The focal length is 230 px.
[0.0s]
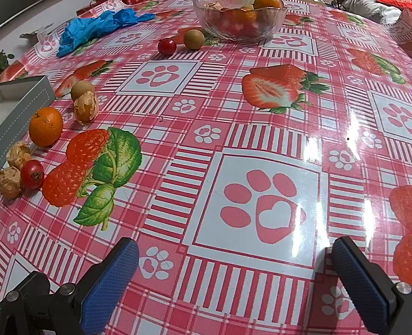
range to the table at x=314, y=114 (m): 0.165
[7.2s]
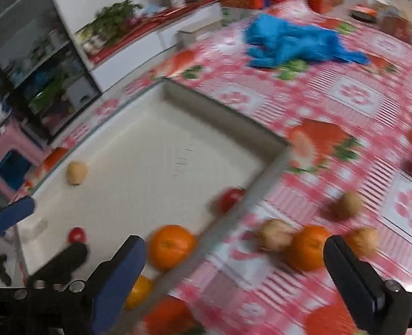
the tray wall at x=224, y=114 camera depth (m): 0.243
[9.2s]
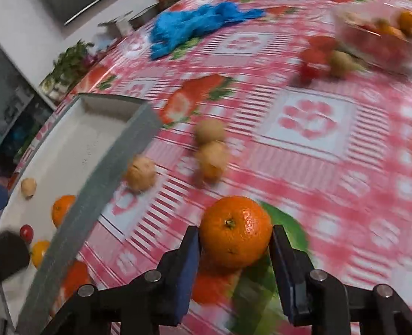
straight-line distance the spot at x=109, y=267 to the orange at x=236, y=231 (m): 0.128
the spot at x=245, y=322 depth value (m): 0.108
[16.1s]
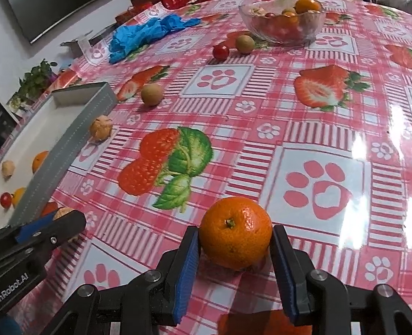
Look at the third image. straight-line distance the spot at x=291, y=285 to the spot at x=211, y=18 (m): 0.402
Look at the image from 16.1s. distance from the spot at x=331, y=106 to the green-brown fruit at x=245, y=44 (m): 0.150
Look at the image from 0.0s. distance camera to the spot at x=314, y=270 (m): 0.097
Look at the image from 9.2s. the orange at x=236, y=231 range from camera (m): 0.101
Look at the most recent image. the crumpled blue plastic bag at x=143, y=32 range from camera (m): 0.408
